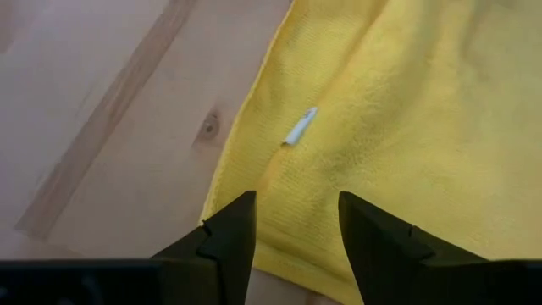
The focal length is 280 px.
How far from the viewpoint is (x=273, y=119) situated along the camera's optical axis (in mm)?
131

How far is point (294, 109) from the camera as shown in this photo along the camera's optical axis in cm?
13.4

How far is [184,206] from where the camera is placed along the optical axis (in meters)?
0.11

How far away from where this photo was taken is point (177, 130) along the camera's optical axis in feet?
0.40

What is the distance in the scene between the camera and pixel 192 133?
12.1cm

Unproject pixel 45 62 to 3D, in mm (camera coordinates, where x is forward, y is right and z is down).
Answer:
(115, -97, -39)

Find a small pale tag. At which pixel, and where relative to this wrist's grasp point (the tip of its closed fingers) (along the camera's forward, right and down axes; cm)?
(300, 127), offset (2.1, 0.3, -3.2)

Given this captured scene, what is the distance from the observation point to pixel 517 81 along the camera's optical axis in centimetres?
17.2

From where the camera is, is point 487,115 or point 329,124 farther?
point 487,115

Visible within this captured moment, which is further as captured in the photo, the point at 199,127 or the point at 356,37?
the point at 356,37

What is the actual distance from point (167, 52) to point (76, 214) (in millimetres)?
79

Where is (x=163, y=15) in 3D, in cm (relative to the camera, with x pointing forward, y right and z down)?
(13.2, -5.3, -6.8)

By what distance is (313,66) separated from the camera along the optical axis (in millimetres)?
142

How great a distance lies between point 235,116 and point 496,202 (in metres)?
0.15

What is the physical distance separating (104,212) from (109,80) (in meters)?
0.06

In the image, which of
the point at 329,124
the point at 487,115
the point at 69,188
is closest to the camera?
the point at 69,188

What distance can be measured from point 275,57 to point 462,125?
113 mm

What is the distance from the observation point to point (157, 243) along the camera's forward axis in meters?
0.11
